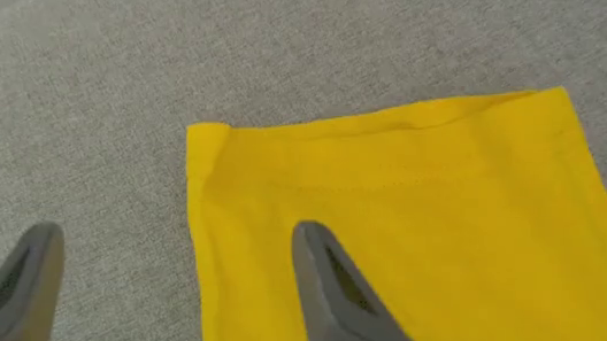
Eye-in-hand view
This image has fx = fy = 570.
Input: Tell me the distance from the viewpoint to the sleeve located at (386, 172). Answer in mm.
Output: about 202 millimetres
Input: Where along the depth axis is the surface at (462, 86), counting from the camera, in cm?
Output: about 21.6 centimetres
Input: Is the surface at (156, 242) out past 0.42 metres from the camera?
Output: no
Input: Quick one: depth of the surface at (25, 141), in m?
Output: about 0.205 metres
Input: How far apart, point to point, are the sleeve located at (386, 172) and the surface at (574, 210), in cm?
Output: about 5.8 centimetres
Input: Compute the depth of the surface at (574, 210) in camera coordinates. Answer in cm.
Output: about 19.6 centimetres
